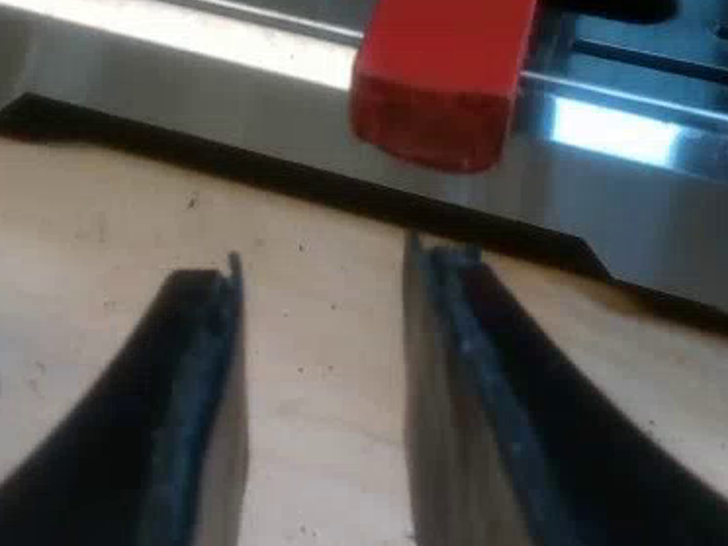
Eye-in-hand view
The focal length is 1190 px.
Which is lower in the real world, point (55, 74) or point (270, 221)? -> point (270, 221)
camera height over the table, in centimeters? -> 25.8
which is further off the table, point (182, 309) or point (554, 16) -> point (182, 309)
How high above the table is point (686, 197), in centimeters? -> 4.6
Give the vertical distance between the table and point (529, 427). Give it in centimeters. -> 18.5
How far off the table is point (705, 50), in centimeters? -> 5.7
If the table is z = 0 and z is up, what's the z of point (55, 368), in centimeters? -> 0.0
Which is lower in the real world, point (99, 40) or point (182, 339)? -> point (99, 40)
